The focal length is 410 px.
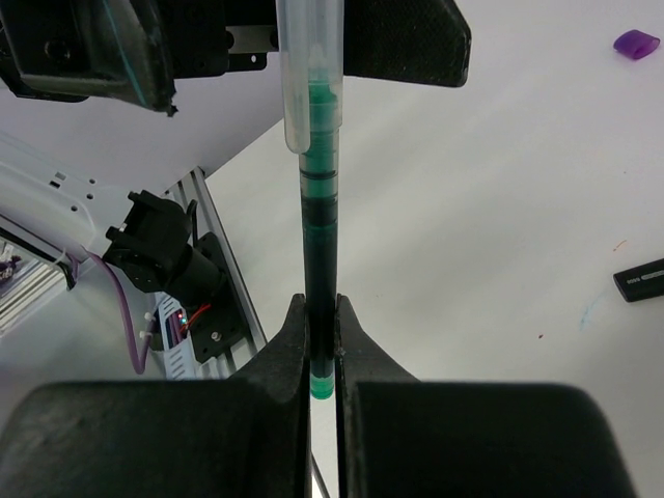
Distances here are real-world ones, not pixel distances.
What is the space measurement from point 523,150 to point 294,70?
39.5 cm

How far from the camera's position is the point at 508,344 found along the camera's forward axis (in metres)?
0.315

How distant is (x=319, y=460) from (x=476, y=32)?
1.900ft

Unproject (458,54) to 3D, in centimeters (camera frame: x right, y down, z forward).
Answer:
(2.9, -4.4, 9.2)

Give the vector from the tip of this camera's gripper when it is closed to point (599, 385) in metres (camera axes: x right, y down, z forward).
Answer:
(0.185, 0.072, 0.124)

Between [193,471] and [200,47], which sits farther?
[200,47]

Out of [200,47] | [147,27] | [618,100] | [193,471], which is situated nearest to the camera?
[193,471]

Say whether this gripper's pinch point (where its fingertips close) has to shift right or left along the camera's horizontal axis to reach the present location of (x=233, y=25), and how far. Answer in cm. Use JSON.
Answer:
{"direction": "left", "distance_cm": 3.4}

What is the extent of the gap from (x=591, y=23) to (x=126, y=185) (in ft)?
2.392

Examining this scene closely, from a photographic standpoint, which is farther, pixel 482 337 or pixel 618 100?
pixel 618 100

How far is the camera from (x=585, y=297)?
308 millimetres

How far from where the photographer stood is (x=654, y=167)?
0.339 meters

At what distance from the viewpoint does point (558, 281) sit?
0.324 m

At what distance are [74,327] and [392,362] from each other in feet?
2.280

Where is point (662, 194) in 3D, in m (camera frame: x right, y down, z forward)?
(0.268, -0.045, 0.323)

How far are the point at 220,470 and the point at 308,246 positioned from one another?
81mm

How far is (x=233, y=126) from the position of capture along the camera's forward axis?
732mm

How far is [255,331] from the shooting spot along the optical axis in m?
0.448

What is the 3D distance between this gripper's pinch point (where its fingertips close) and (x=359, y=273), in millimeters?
279

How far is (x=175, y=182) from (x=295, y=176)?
0.291 metres

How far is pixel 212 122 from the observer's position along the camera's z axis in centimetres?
71.4

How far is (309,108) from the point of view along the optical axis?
8.8 centimetres

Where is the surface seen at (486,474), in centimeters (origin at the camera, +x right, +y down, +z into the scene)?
(1.2, 1.7, 3.0)

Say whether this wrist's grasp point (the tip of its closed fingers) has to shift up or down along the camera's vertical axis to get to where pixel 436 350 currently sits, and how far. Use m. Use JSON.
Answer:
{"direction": "down", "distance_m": 0.064}

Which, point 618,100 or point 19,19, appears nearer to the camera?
point 19,19

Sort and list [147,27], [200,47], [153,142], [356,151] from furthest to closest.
[153,142], [356,151], [200,47], [147,27]

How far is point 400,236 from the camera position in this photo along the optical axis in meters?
0.428
